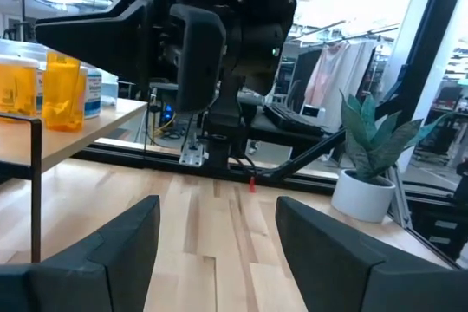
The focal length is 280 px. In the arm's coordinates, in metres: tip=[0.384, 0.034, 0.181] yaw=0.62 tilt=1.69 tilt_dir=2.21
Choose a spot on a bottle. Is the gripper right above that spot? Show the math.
Bottle: pixel (63, 92)
Going straight down, the gripper lands: below the picture
Error right in the picture ~ -0.152 m
Error up in the picture ~ 0.195 m
Picture right, in the arm's axes = (cos(yaw), sin(yaw)) = (cos(0.62), sin(0.62)) = (0.814, 0.581)
Picture up, in the arm's axes = (-sin(yaw), cos(yaw)) = (-0.581, 0.814)
Move = error right * picture right + error up * picture up = -0.152 * (0.814, 0.581) + 0.195 * (-0.581, 0.814) = (-0.237, 0.070) m
Target = tip + move = (0.384, 0.034) + (-0.237, 0.070) = (0.147, 0.104) m
Length of the move = sqrt((-0.237)**2 + 0.070**2) = 0.247 m
Lined up (within 0.02 m)? 0.247 >= 0.02, so no
